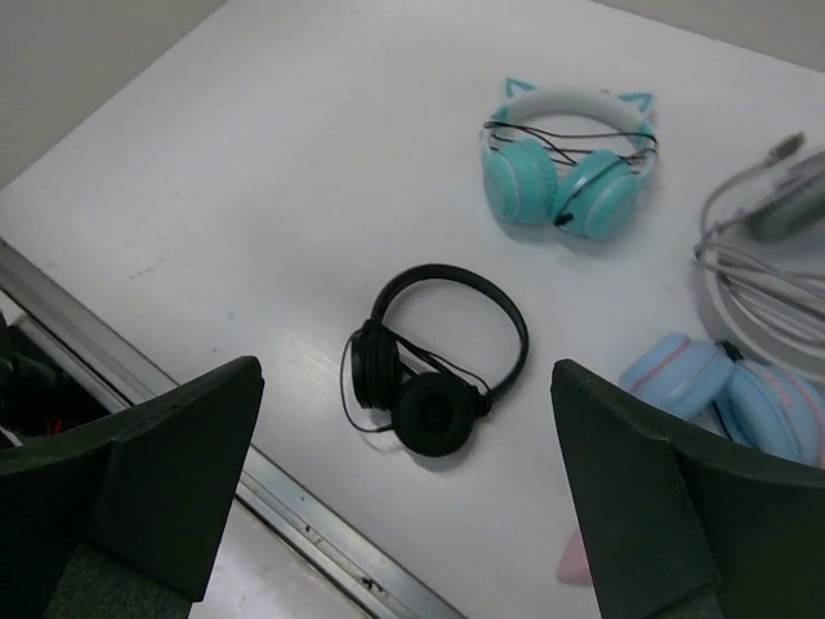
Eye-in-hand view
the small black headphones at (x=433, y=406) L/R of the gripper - right
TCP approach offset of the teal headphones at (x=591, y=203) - 282 millimetres
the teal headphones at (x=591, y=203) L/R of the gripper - right
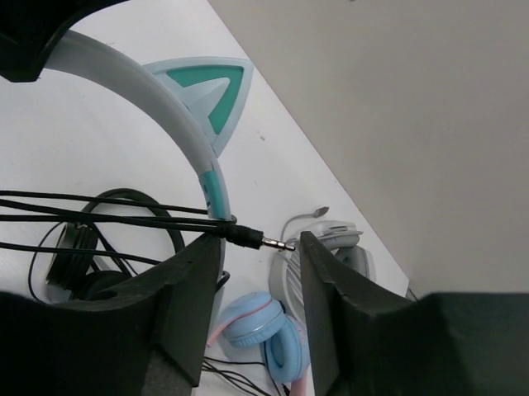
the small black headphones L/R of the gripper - left
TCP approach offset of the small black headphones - 63 millimetres
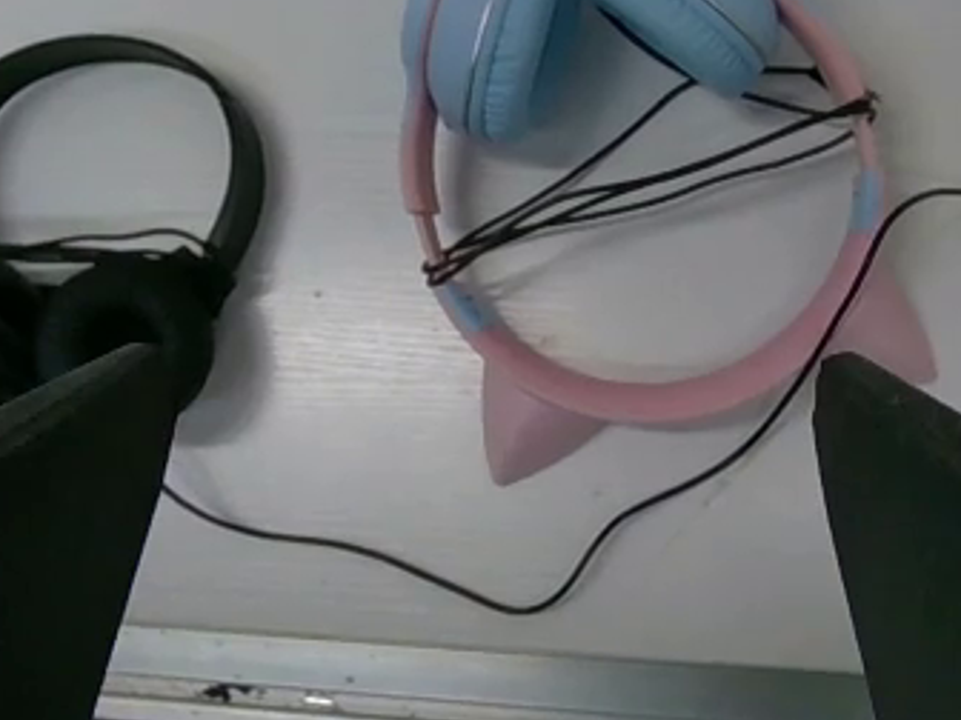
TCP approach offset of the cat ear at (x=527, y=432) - 138 millimetres
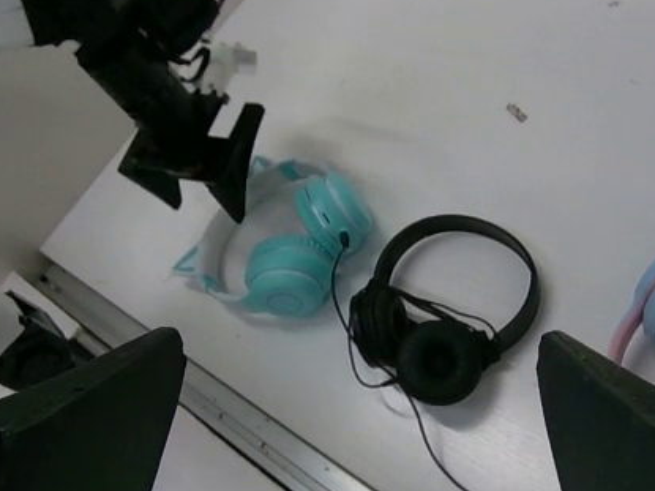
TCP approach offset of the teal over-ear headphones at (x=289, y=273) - 269 millimetres
